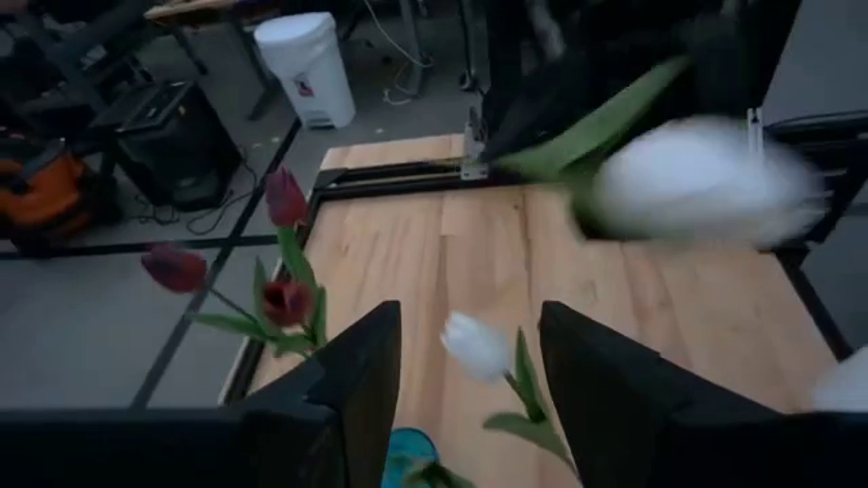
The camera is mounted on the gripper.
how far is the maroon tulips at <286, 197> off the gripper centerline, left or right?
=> 13.3 cm to the left
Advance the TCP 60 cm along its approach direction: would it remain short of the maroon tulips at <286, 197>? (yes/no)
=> no
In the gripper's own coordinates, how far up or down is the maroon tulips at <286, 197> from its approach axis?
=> 2.7 cm down
